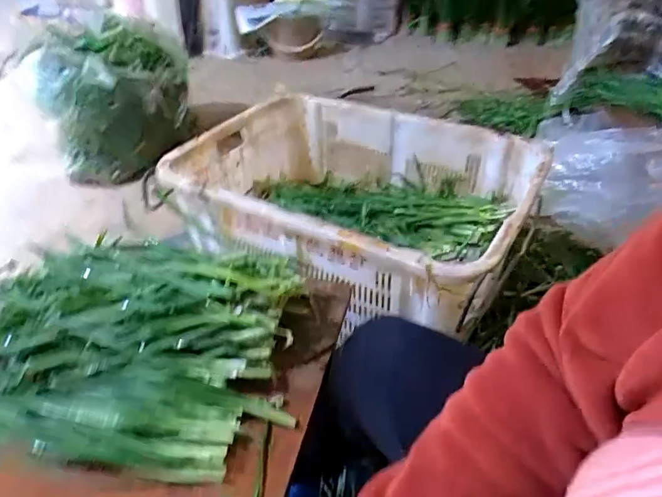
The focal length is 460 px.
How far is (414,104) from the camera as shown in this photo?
1911 mm

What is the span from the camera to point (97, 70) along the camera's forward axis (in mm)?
1329

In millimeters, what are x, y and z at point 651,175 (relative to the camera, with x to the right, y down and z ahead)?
(750, -171, 1084)

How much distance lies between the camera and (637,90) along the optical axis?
1.320m

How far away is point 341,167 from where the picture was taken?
1.247 metres

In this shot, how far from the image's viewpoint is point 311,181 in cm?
131.3

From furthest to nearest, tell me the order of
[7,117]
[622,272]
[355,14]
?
[355,14] → [7,117] → [622,272]

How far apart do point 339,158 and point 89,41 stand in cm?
87.9

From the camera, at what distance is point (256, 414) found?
1.603ft

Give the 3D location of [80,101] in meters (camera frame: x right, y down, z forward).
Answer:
(-0.748, -0.437, 1.383)

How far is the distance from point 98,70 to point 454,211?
1088mm

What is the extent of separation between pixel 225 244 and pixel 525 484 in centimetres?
73.6

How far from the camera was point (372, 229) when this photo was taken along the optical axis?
35.90 inches

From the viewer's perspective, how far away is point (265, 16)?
208.0 centimetres

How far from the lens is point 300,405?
523 mm

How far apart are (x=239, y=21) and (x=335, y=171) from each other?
1.327 m

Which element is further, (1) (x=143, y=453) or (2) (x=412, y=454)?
(1) (x=143, y=453)

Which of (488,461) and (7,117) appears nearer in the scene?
(488,461)

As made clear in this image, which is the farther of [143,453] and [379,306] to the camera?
[379,306]

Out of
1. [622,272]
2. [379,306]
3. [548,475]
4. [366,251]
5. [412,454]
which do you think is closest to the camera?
[622,272]

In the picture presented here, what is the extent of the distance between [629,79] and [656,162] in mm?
406

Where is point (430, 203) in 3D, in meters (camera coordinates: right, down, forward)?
(0.216, -0.098, 1.003)

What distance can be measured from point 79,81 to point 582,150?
4.521ft
